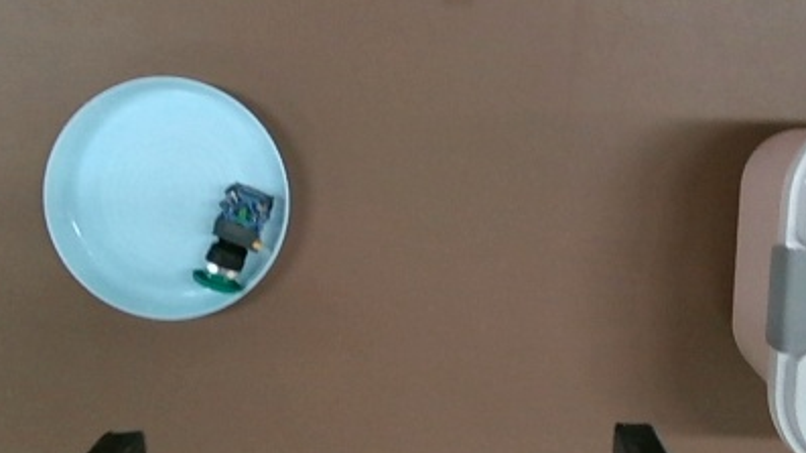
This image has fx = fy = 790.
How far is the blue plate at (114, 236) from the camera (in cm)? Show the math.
True size ≈ 18.8 cm
Edges: (43, 199), (291, 199)
Size in the image = 291 - 43 = 248 px
Distance from the camera = focal length · true size / size in the image = 790 · 18.8 / 248 = 59.9 cm
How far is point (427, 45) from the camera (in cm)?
60.6
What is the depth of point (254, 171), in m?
0.61
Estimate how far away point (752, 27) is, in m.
0.61
